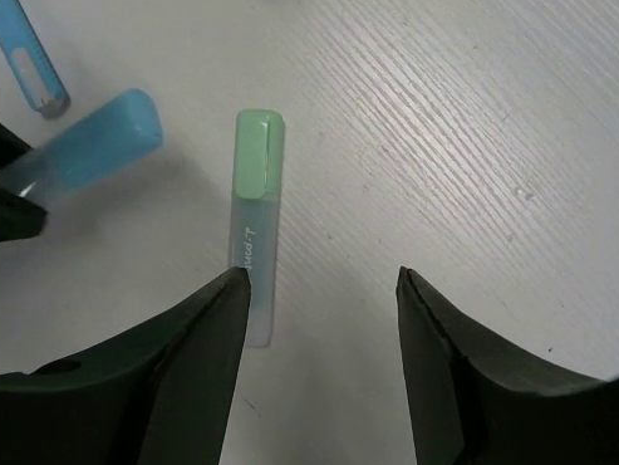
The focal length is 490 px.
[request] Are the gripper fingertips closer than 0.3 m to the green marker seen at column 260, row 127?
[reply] Yes.
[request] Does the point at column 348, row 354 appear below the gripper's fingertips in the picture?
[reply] Yes.
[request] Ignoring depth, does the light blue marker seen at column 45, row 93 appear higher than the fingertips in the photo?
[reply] Yes.
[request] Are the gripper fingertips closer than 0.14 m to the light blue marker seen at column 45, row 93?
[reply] No.
